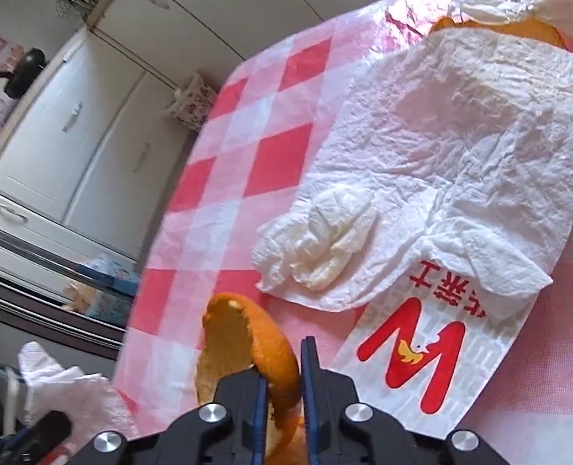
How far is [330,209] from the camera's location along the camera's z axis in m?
0.176

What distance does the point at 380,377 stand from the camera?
4.73 inches

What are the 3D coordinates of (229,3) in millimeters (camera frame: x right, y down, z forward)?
(-190, -787, 952)

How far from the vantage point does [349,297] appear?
0.150 m

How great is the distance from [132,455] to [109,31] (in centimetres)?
152.3

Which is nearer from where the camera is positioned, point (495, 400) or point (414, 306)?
point (495, 400)

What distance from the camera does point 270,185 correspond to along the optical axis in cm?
23.6

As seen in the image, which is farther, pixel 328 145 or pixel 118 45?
pixel 118 45

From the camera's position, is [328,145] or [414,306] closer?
[414,306]

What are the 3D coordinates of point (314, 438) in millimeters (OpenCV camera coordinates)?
(7, 47, 67)

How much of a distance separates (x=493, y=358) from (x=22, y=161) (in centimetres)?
126.6

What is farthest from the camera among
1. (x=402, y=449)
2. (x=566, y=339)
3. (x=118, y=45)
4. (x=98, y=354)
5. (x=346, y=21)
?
(x=118, y=45)

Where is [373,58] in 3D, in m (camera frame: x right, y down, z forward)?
(0.065, -0.132, 0.226)

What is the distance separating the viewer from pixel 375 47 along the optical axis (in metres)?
0.233

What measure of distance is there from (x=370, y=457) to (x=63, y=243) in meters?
1.197

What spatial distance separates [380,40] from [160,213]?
3.987ft

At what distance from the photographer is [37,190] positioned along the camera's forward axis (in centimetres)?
91.5

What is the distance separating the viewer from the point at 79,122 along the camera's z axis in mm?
1043

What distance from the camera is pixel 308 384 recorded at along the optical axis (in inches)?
3.51

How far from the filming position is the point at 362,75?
0.221m

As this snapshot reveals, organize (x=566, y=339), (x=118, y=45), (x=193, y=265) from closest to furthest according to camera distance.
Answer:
(x=566, y=339) < (x=193, y=265) < (x=118, y=45)

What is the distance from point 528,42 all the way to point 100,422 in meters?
0.310

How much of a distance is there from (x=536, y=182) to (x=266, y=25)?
118.2 cm
